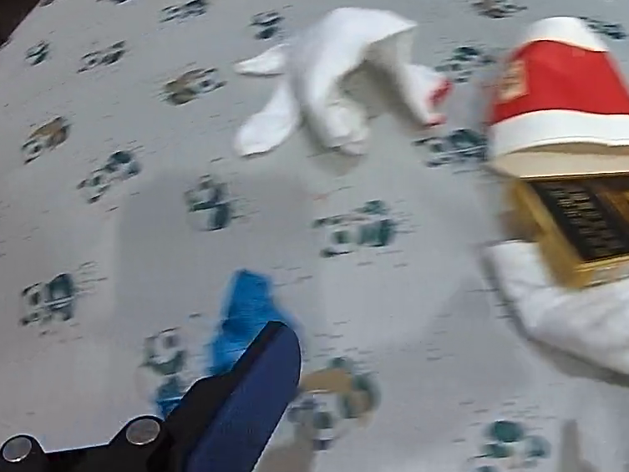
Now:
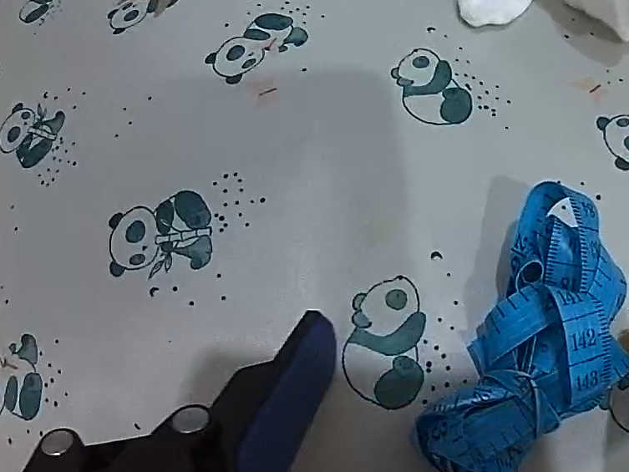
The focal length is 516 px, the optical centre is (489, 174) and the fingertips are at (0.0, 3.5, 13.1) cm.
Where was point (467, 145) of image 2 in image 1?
[221, 246]
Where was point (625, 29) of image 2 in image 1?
[348, 147]
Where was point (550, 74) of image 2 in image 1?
[291, 188]
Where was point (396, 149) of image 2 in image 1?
[179, 248]
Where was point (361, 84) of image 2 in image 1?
[165, 204]
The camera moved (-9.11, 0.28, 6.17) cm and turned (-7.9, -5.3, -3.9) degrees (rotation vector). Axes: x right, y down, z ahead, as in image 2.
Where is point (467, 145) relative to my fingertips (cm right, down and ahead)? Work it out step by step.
Same point in image 1: (221, 246)
Lens distortion: too large to triangulate
Estimated depth ≈ 15.2 cm
Right of the camera = (x - centre x) * depth / focal length = (467 - 489) * 15.2 / 516 = -0.6 cm
Down from the camera = (y - centre y) * depth / focal length = (145 - 174) * 15.2 / 516 = -0.9 cm
Offset = (right, down, depth) - fingertips = (-0.6, -0.9, 15.2) - (0.0, 3.5, 13.1) = (-0.6, -4.4, 2.1) cm
Between the fingers? no
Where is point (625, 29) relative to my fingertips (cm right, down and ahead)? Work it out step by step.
Same point in image 1: (348, 147)
Lens distortion: small
With the camera's turn undone = (348, 147) rotated by (7.9, 5.3, 3.9) degrees = (401, 68)
Shift in x = 401 - 625 = -224 px
Pixels from centre = 401 - 489 = -88 px
Depth = (focal length * move right - pixels from centre * move ahead) / shift = (516 * (-9.11) - (-88) * 6.17) / (-224) = (-4700.76 - (-542.96)) / (-224) = -4157.8 / (-224) = 18.6 cm
Right of the camera ≈ 5.2 cm
Down from the camera ≈ -5.5 cm
Offset = (right, down, depth) - fingertips = (5.2, -5.5, 18.6) - (0.0, 3.5, 13.1) = (5.2, -9.0, 5.5) cm
Between the fingers? no
